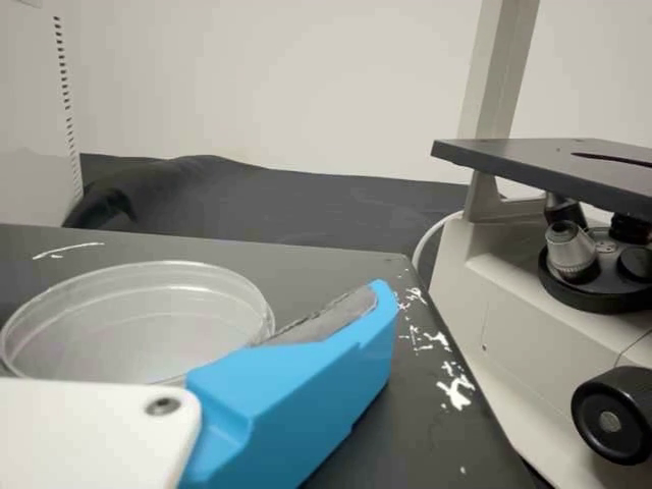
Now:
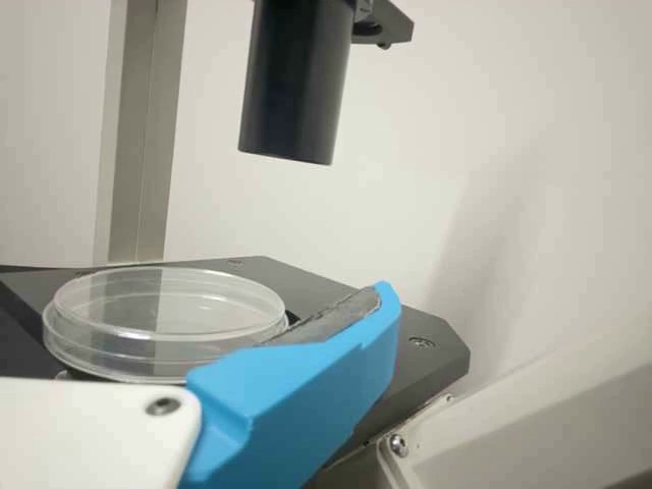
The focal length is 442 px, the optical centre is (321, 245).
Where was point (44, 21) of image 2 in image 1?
out of view
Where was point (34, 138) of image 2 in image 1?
[336, 48]
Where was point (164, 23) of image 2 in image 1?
out of view
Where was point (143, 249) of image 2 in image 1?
[499, 117]
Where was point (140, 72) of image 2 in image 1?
out of view
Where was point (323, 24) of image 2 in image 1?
out of view
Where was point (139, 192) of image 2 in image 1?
[510, 63]
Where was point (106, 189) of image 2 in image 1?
[485, 59]
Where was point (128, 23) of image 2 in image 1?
out of view
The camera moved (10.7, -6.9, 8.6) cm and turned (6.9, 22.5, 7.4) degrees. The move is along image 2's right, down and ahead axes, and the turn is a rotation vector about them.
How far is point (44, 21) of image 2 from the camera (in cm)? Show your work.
Match in image 1: out of view, so can't triangulate
Depth by eye ≈ 59.3 cm
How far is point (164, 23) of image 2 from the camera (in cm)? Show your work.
Match in image 1: out of view, so can't triangulate
Depth by eye ≈ 28.5 cm
